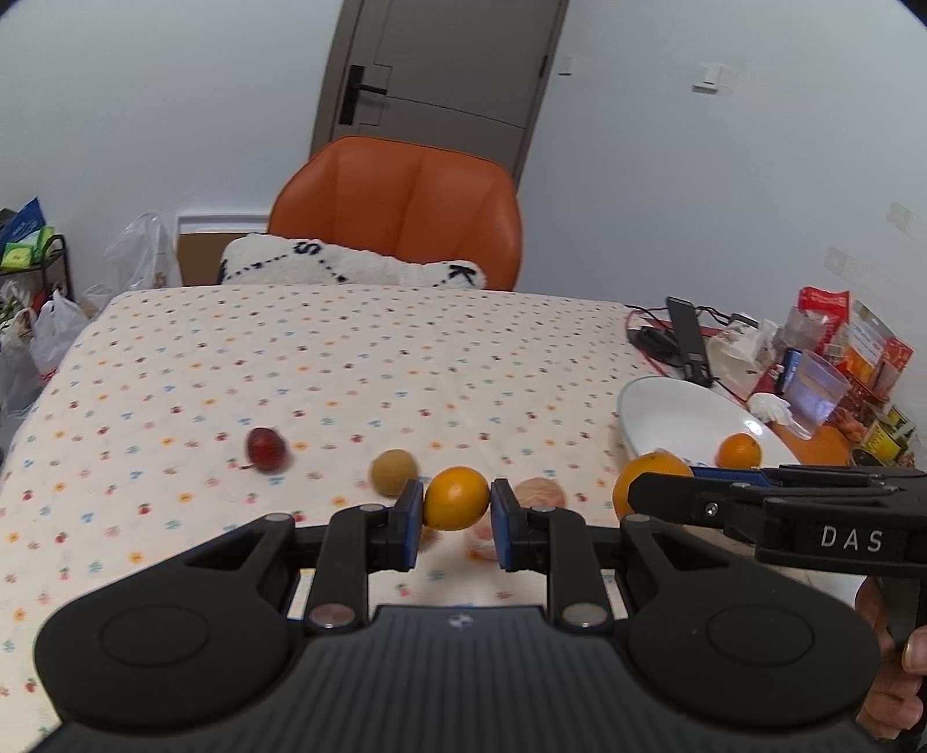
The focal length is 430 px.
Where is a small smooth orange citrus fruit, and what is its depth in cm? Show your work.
Position in the image: (456, 499)
Endpoints: (456, 467), (456, 530)
Size in pixels = 530 − 467 = 63 px
Real size ≈ 2.3 cm
Depth = focal length × real size ÷ size in pixels = 430 × 2.3 ÷ 63 = 15.7 cm
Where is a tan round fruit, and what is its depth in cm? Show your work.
Position in the image: (394, 472)
Endpoints: (374, 490), (411, 453)
Size in pixels = √((411 − 374)² + (490 − 453)²) = 52 px
Real size ≈ 2.9 cm
Depth = focal length × real size ÷ size in pixels = 430 × 2.9 ÷ 52 = 24.0 cm
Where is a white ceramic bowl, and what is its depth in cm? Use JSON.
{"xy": [672, 415], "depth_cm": 35.5}
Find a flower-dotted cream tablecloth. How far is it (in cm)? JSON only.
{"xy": [359, 371], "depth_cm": 33.6}
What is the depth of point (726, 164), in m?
0.853
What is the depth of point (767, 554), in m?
0.095
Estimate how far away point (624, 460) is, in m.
0.315
